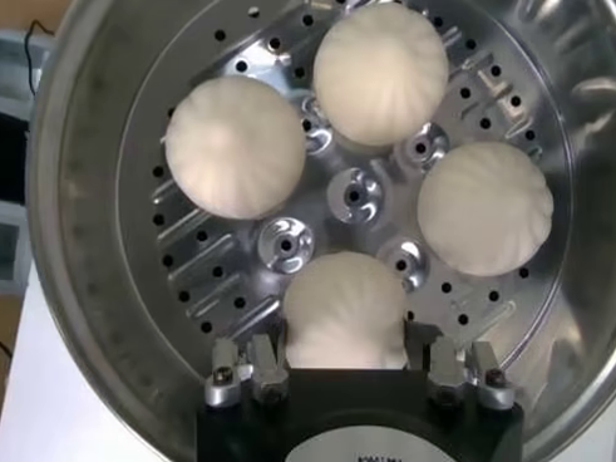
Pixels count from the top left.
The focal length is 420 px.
depth check: the spot at pixel (x=582, y=197) beyond the spot at pixel (x=53, y=350)?

no

depth check: the spot at pixel (x=329, y=376) beyond the spot at pixel (x=193, y=352)?

no

Guess how far the spot at pixel (x=121, y=191) is from the lens.

about 0.24 m

What depth does the camera see the spot at pixel (x=216, y=216) at?

about 0.25 m

In this image, is the spot at pixel (x=132, y=252) over 0.5 m away from the camera?

no

